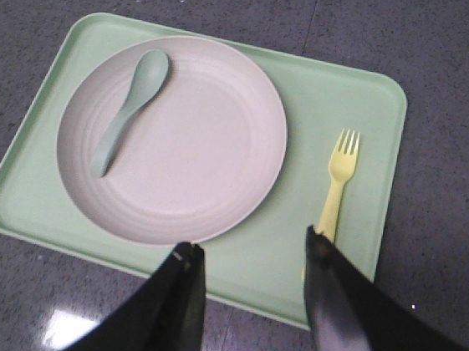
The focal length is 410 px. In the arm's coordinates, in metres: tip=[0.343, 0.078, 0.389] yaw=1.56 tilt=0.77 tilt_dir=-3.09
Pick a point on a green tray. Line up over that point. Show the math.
Green tray: at (256, 260)
Going straight down, the gripper lands at: (275, 315)
Offset right in the image: about -0.016 m
Offset up in the image: about 0.048 m
Image right, in the arm's axes = (cos(yaw), sin(yaw)) = (cos(1.56), sin(1.56)) = (0.011, 1.000)
Image up, in the arm's axes = (-sin(yaw), cos(yaw)) = (-1.000, 0.011)
Move = offset right * image right + offset up * image up = -0.016 * (0.011, 1.000) + 0.048 * (-1.000, 0.011) = (-0.048, -0.015) m
New position = tip + move = (0.343, 0.078) + (-0.048, -0.015) = (0.295, 0.063) m
Distance to move = sqrt((-0.048)^2 + (-0.015)^2) = 0.050 m
Already lined up (within 0.02 m)? 0.050 >= 0.02, so no
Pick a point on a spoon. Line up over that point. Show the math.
Spoon: at (151, 69)
Going straight down, the gripper lands at: (275, 315)
Offset right in the image: about -0.119 m
Offset up in the image: about 0.244 m
Image right, in the arm's axes = (cos(yaw), sin(yaw)) = (cos(1.56), sin(1.56)) = (0.011, 1.000)
Image up, in the arm's axes = (-sin(yaw), cos(yaw)) = (-1.000, 0.011)
Move = offset right * image right + offset up * image up = -0.119 * (0.011, 1.000) + 0.244 * (-1.000, 0.011) = (-0.245, -0.116) m
New position = tip + move = (0.343, 0.078) + (-0.245, -0.116) = (0.098, -0.038) m
Distance to move = sqrt((-0.245)^2 + (-0.116)^2) = 0.271 m
Already lined up (within 0.02 m)? 0.271 >= 0.02, so no
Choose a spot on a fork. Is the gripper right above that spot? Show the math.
Fork: at (343, 161)
Going straight down, the gripper lands at: (275, 315)
Offset right in the image: about 0.073 m
Offset up in the image: about 0.140 m
Image right, in the arm's axes = (cos(yaw), sin(yaw)) = (cos(1.56), sin(1.56)) = (0.011, 1.000)
Image up, in the arm's axes = (-sin(yaw), cos(yaw)) = (-1.000, 0.011)
Move = offset right * image right + offset up * image up = 0.073 * (0.011, 1.000) + 0.140 * (-1.000, 0.011) = (-0.139, 0.075) m
New position = tip + move = (0.343, 0.078) + (-0.139, 0.075) = (0.204, 0.153) m
Distance to move = sqrt((-0.139)^2 + 0.075^2) = 0.158 m
Lined up (within 0.02 m)? 0.158 >= 0.02, so no
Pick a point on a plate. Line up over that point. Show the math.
Plate: at (198, 161)
Going straight down, the gripper lands at: (275, 315)
Offset right in the image: about -0.071 m
Offset up in the image: about 0.145 m
Image right, in the arm's axes = (cos(yaw), sin(yaw)) = (cos(1.56), sin(1.56)) = (0.011, 1.000)
Image up, in the arm's axes = (-sin(yaw), cos(yaw)) = (-1.000, 0.011)
Move = offset right * image right + offset up * image up = -0.071 * (0.011, 1.000) + 0.145 * (-1.000, 0.011) = (-0.146, -0.069) m
New position = tip + move = (0.343, 0.078) + (-0.146, -0.069) = (0.197, 0.009) m
Distance to move = sqrt((-0.146)^2 + (-0.069)^2) = 0.161 m
Already lined up (within 0.02 m)? 0.161 >= 0.02, so no
